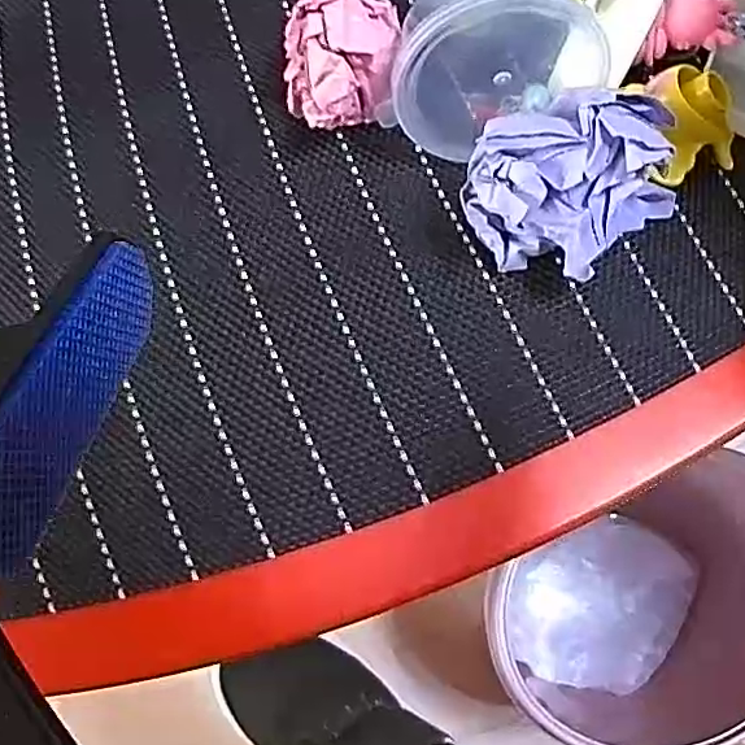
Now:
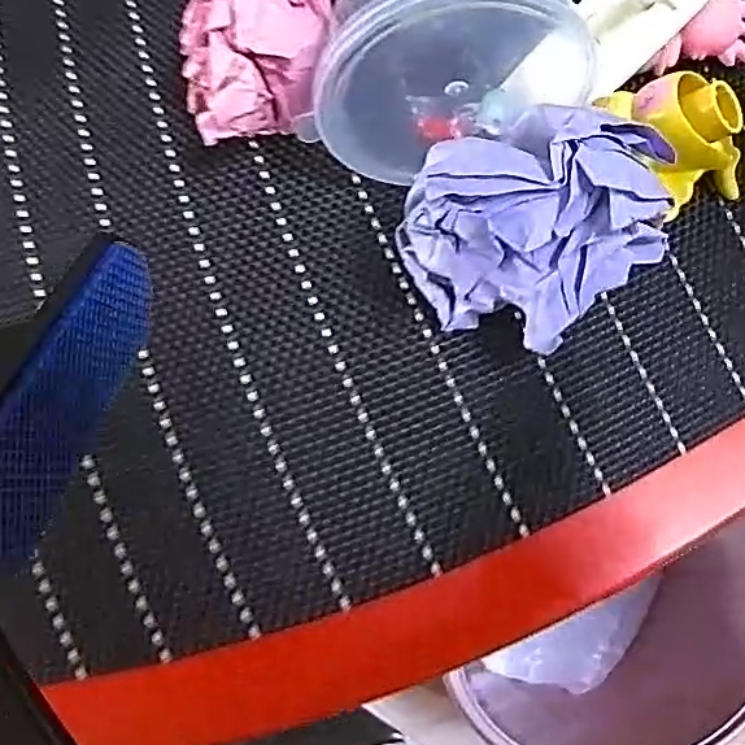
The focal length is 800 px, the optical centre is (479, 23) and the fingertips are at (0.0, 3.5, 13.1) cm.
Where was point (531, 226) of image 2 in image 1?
[567, 171]
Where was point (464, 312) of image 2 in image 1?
[515, 252]
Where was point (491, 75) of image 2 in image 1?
[529, 73]
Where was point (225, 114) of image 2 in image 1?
[324, 100]
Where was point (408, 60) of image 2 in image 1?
[461, 64]
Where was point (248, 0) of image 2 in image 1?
[335, 14]
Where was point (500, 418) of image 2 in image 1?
[547, 341]
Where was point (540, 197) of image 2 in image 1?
[573, 149]
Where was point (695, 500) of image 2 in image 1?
[708, 412]
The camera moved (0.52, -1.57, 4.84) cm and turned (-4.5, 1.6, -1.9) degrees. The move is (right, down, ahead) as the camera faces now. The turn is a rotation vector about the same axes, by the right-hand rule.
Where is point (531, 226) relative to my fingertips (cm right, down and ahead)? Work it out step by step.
Same point in image 1: (567, 171)
Lens distortion: small
Without the rotation = (567, 171) rotated by (4.5, -1.6, 1.9) degrees = (540, 109)
Disparity in y = 109 - 226 = -117 px
Pixels from centre = 109 - 23 = 86 px
Depth = (focal length * move down - pixels from centre * move ahead) / disparity = (800 * (-1.57) - 86 * 4.84) / (-117) = (-1256 - 416.24) / (-117) = -1672.24 / (-117) = 14.3 cm
Right of the camera = (x - centre x) * depth / focal length = (531 - 479) * 14.3 / 800 = 0.9 cm
Down from the camera = (y - centre y) * depth / focal length = (226 - 23) * 14.3 / 800 = 3.6 cm
Offset = (right, down, depth) - fingertips = (0.9, 3.6, 14.3) - (0.0, 3.5, 13.1) = (0.9, 0.1, 1.2) cm
If I closed now, would that point be between the fingertips? maybe
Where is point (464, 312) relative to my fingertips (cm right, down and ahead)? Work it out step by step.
Same point in image 1: (515, 252)
Lens distortion: small
Without the rotation = (515, 252) rotated by (4.5, -1.6, 1.9) degrees = (486, 186)
Disparity in y = 186 - 312 = -126 px
Pixels from centre = 186 - 23 = 163 px
Depth = (focal length * move down - pixels from centre * move ahead) / disparity = (800 * (-1.57) - 163 * 4.84) / (-126) = (-1256 - 788.92) / (-126) = -2044.92 / (-126) = 16.2 cm
Right of the camera ≈ -0.3 cm
Down from the camera ≈ 6.1 cm
Offset = (right, down, depth) - fingertips = (-0.3, 6.1, 16.2) - (0.0, 3.5, 13.1) = (-0.3, 2.6, 3.1) cm
If I closed now, would that point be between the fingertips? no
